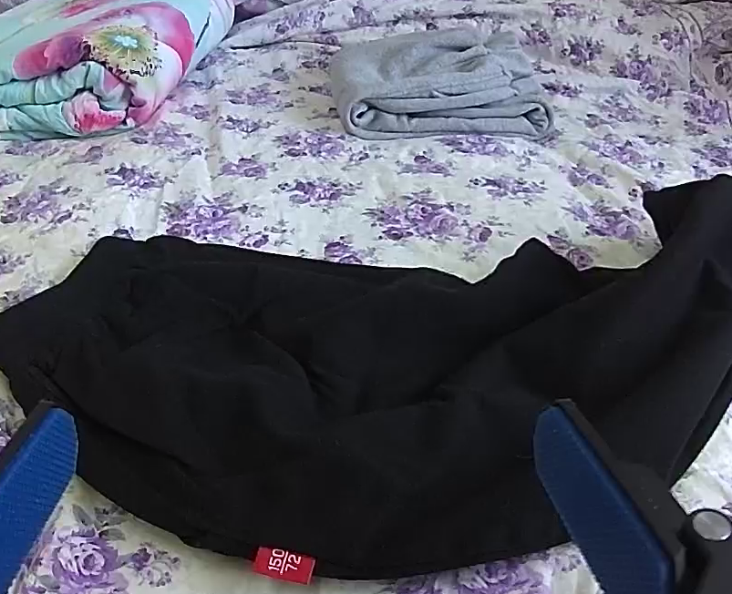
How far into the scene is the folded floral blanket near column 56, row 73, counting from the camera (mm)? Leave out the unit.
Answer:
504
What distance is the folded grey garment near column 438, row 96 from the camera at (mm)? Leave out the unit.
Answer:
546
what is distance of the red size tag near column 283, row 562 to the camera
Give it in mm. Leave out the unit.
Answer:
186
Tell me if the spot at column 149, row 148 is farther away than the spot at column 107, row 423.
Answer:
Yes.
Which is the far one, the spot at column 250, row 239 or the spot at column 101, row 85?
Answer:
spot at column 101, row 85
